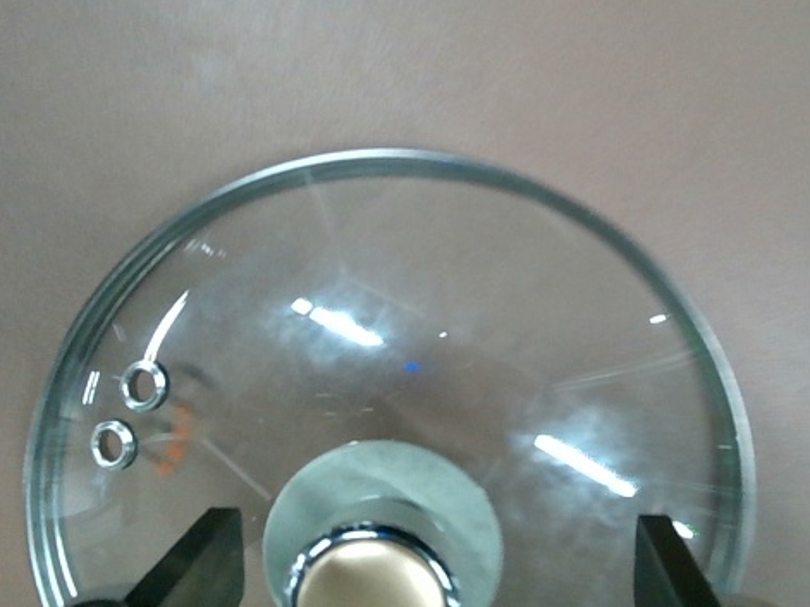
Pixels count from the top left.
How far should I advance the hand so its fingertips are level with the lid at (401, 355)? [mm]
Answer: 65 millimetres
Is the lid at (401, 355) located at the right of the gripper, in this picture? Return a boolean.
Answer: False
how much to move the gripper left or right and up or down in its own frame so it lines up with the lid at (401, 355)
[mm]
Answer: Left: 17 millimetres / up: 37 millimetres
